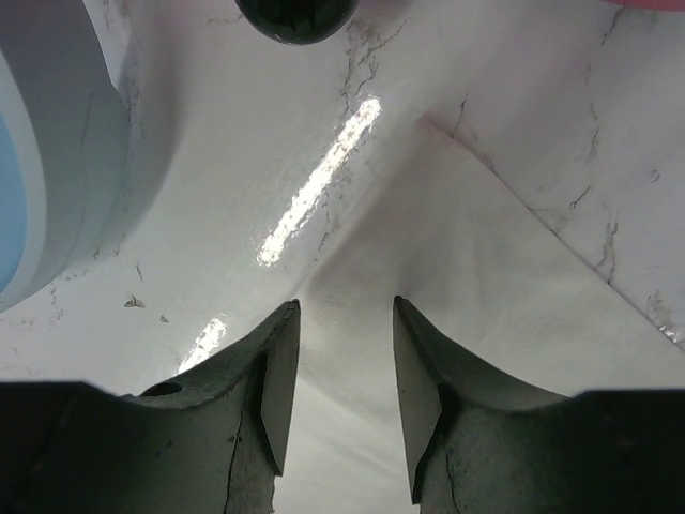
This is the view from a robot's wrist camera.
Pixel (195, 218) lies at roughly 16.3cm from the camera.
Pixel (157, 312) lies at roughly 18.6cm from the camera.
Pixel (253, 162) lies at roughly 14.9cm from the camera.
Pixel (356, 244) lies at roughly 15.1cm from the camera.
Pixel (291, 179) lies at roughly 14.8cm from the camera.
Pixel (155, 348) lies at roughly 19.5cm from the camera.
